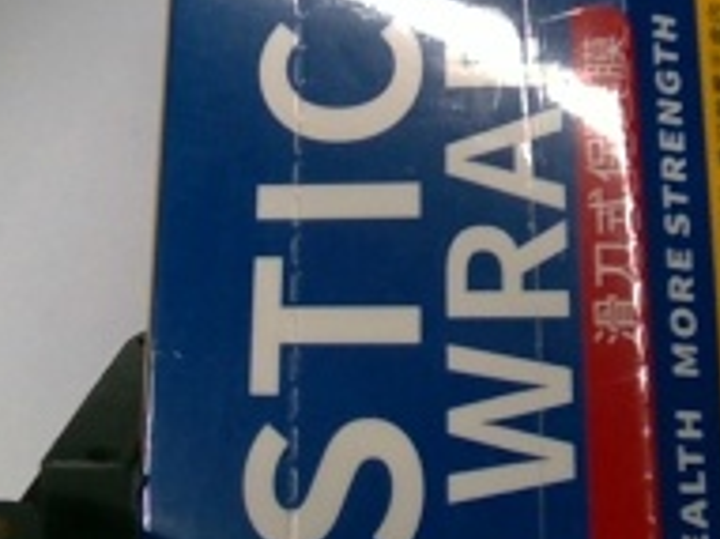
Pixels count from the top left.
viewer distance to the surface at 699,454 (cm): 6.8
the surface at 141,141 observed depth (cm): 21.4
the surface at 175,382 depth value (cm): 7.3
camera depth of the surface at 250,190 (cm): 7.6
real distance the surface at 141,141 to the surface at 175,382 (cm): 15.3
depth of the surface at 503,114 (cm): 7.5
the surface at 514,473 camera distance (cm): 6.8
